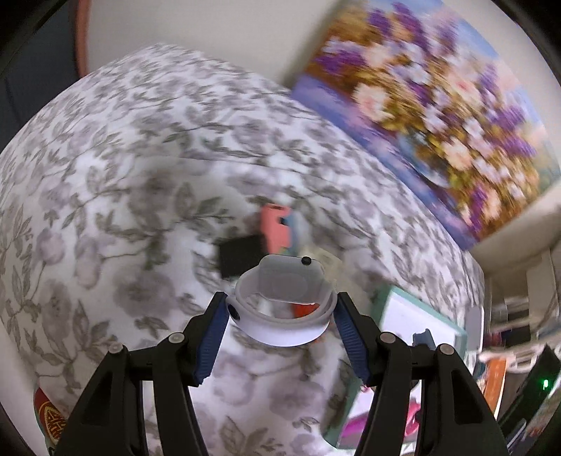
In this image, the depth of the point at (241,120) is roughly 12 inches.
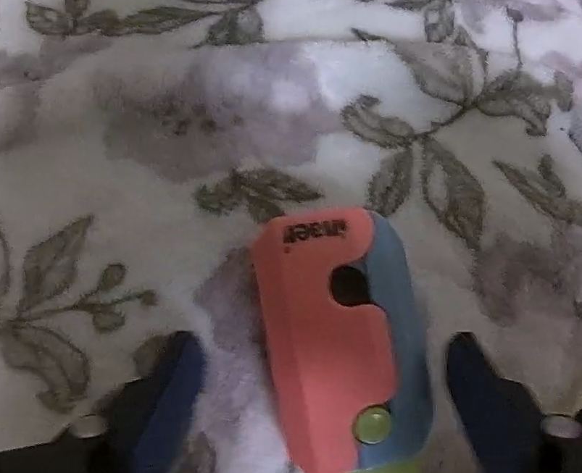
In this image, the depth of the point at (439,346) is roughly 5 inches.
